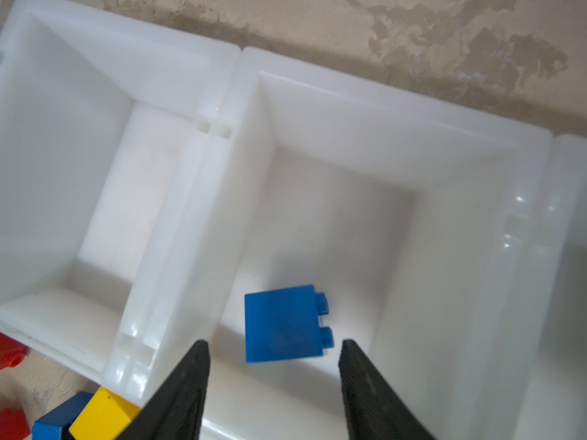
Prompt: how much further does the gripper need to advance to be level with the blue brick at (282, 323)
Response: The blue brick at (282, 323): 3.1 centimetres.

